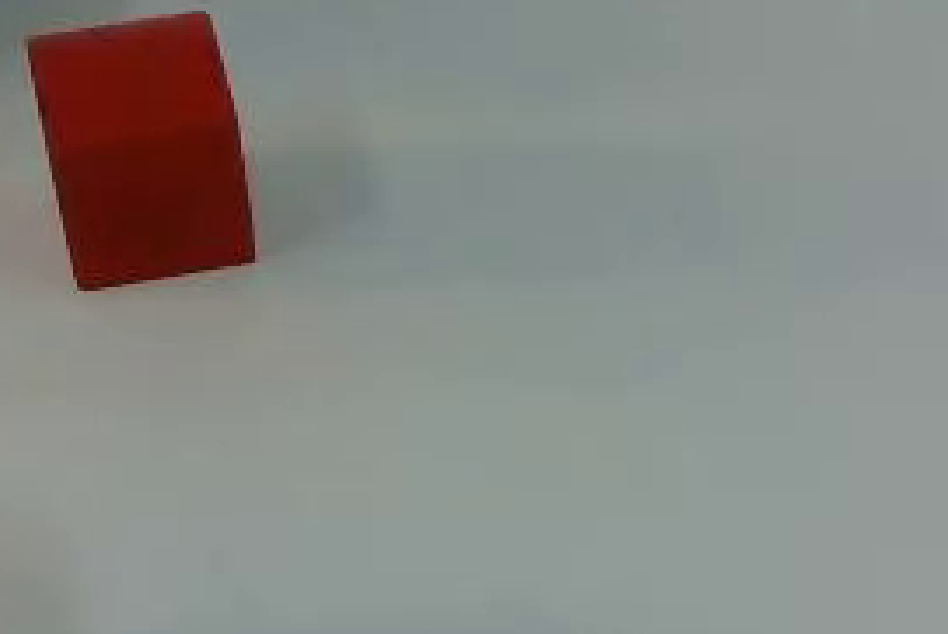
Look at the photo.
The real width of the red cube is roughly 0.047 m.
Along the camera's viewing axis, the red cube is 0.536 m out.
